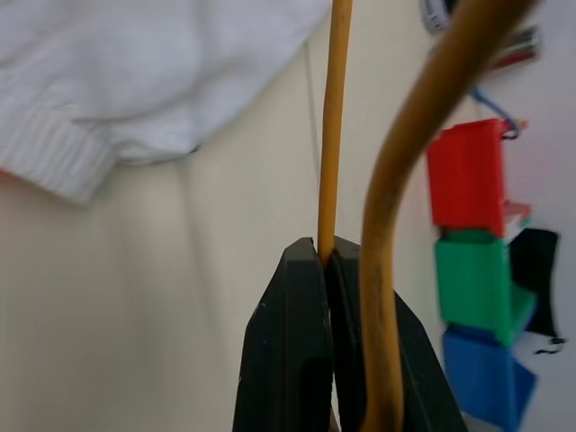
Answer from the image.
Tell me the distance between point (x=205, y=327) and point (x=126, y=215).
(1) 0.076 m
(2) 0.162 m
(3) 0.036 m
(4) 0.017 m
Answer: (1)
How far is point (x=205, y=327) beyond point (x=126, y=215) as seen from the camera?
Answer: 0.032 m.
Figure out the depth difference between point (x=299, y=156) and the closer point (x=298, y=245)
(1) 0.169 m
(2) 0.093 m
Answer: (1)
